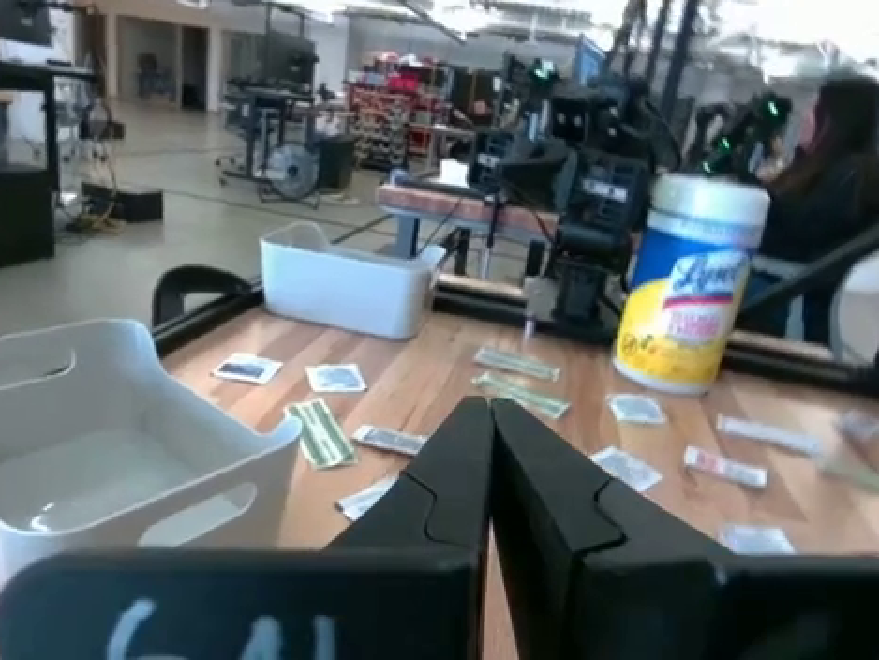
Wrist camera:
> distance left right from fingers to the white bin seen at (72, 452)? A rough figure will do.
25 cm to the left
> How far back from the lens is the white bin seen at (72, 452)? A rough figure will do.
40 cm
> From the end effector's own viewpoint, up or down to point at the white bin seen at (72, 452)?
Down
